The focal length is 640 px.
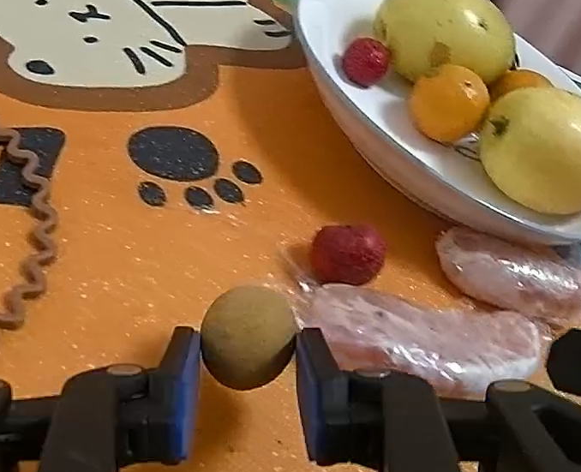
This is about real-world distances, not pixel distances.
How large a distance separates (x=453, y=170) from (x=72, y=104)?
180 mm

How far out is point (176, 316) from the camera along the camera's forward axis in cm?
19.9

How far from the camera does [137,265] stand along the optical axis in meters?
0.206

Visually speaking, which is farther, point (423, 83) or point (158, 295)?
point (423, 83)

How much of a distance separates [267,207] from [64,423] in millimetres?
170

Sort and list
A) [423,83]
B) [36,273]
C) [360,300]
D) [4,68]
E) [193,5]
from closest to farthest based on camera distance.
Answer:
[36,273]
[360,300]
[4,68]
[423,83]
[193,5]

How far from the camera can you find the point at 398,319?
0.684 ft

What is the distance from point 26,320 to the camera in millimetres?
176

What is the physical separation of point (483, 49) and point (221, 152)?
153 mm

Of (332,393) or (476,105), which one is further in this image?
(476,105)

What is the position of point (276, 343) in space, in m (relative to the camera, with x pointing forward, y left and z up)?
(0.150, 0.003, -0.026)

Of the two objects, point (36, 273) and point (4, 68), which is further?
point (4, 68)

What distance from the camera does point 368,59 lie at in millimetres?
312

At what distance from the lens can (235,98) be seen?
0.287 meters

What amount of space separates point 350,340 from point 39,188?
11.6cm

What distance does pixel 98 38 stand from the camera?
0.279 m

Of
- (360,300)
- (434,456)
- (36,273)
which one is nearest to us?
(434,456)

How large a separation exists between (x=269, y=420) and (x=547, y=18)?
1.769 m

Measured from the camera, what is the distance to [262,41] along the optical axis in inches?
12.97

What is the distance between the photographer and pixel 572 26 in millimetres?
1677

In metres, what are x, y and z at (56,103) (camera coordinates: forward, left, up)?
(0.240, 0.094, 0.053)

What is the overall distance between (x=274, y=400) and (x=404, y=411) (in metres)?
0.104

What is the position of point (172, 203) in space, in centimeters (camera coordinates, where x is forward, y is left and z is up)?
(23.0, 4.3, 1.2)
